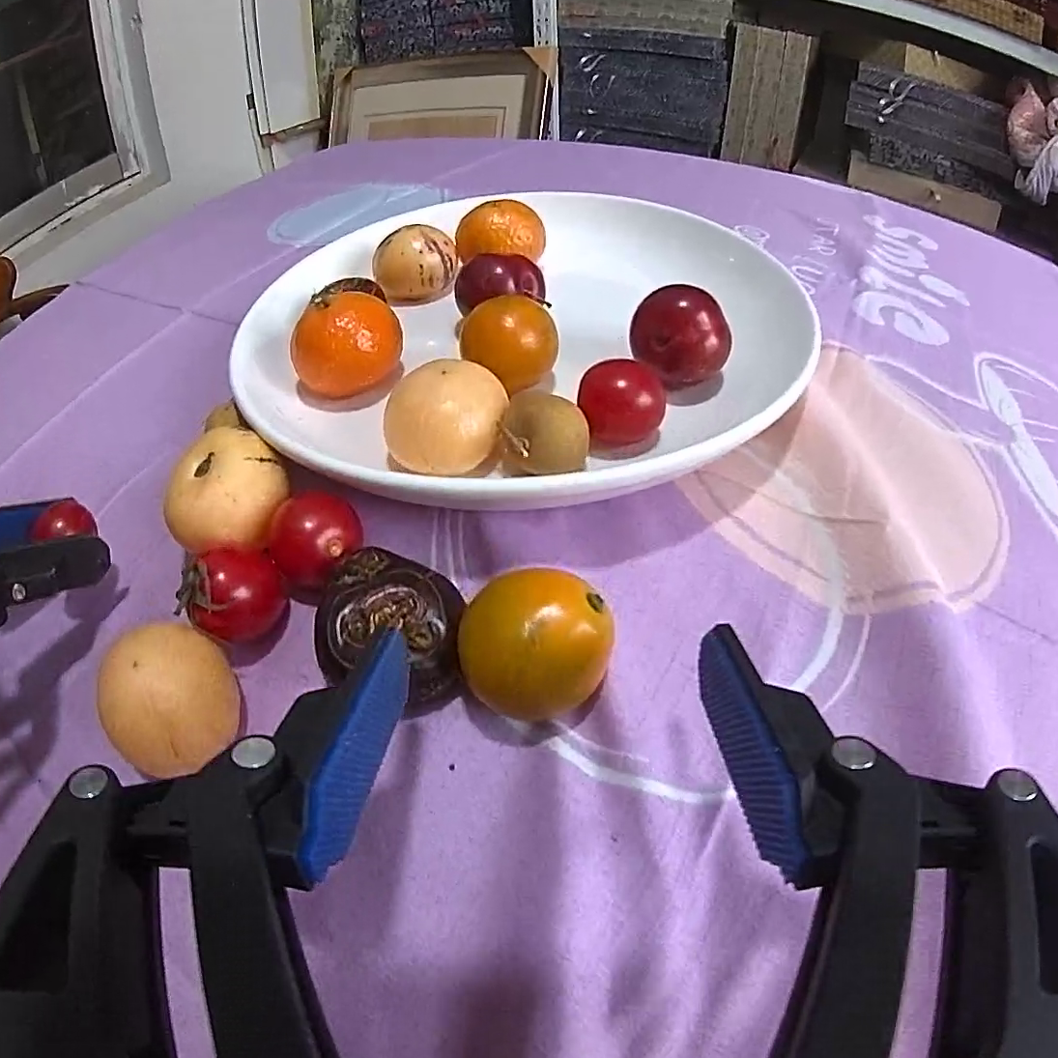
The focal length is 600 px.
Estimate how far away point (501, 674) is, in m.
0.133
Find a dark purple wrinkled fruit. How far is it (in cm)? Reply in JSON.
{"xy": [377, 591], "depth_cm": 15.3}
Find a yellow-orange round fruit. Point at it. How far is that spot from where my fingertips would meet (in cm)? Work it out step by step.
Where the fingertips would meet: pixel (556, 652), depth ≈ 12.9 cm
Yellow-orange round fruit: pixel (538, 635), depth ≈ 13.3 cm
Ahead = object depth - fingertip depth = 13.3 - 12.9 = 0.4 cm
Right of the fingertips ≈ -0.4 cm
Down from the fingertips ≈ -0.3 cm
Straight-line distance = √(ahead² + right² + down²) = √(0.4² + (-0.4)² + (-0.3)²) = 0.6 cm
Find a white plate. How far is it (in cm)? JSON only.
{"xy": [614, 251], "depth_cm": 32.0}
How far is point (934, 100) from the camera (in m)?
0.812
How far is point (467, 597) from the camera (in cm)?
17.9
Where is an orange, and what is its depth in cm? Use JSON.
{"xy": [345, 347], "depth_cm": 21.4}
